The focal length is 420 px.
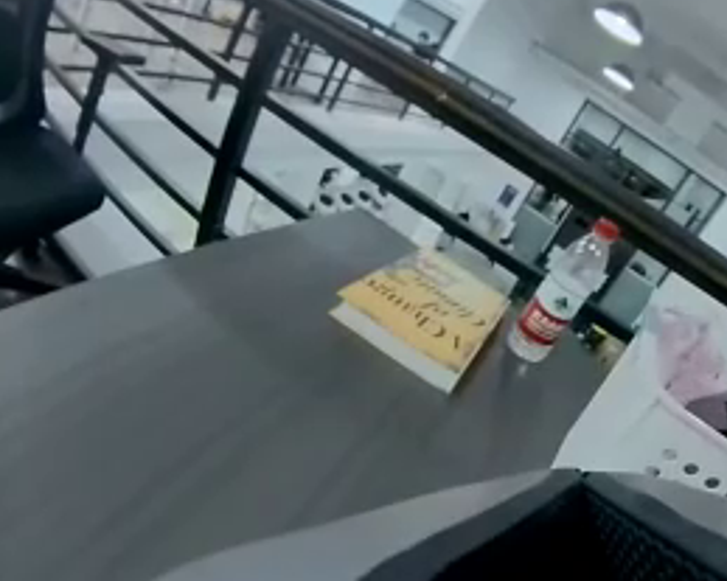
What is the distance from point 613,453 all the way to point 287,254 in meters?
0.464

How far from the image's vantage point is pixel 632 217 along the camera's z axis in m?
0.615

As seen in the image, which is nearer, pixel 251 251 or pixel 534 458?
pixel 534 458

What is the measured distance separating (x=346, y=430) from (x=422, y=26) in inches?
225.21

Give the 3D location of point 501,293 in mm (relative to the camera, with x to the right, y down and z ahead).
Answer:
(210, 6, 653)

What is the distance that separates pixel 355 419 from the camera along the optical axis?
1.311ft

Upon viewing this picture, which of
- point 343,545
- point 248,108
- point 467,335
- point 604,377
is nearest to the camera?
point 343,545

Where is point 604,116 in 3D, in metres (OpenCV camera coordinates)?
(3.482, -2.763, 5.488)

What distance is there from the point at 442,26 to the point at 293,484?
569.5cm

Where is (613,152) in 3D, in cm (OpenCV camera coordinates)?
(364.7, -217.8, 552.6)

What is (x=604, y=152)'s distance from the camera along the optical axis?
18.366ft

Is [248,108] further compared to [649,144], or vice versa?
[649,144]

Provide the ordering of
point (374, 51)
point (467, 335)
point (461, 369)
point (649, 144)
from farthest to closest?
point (649, 144)
point (374, 51)
point (467, 335)
point (461, 369)

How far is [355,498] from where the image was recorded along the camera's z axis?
0.331m

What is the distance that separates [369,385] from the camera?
44.0cm

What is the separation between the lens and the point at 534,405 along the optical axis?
490 mm

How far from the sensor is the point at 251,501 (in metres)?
0.306

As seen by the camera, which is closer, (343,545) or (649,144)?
(343,545)

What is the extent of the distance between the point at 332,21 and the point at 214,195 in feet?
1.692

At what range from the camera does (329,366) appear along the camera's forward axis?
17.58 inches

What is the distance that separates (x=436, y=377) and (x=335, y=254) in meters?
0.242

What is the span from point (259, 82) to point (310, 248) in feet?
1.835

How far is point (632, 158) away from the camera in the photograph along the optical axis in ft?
17.638
